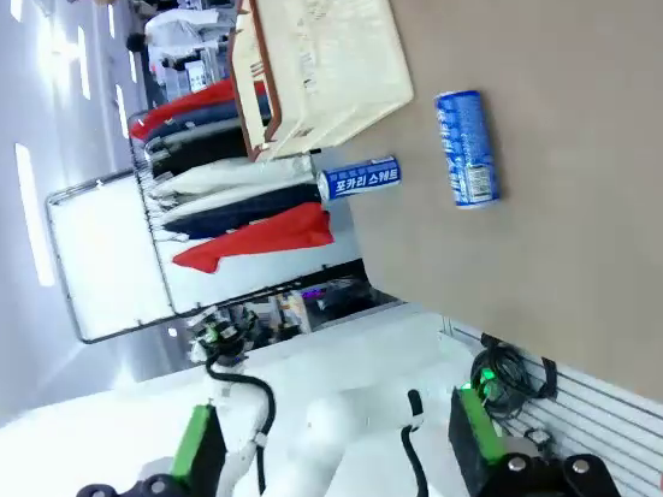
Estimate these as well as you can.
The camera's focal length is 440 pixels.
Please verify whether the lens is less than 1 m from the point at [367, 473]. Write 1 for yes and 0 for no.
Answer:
0
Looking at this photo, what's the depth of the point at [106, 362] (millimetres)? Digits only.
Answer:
3516
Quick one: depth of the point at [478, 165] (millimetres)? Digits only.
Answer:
449
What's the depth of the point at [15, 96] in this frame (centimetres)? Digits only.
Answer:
259.1
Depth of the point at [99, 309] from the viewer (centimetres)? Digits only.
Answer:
237.1
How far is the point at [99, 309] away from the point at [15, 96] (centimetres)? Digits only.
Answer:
191.8
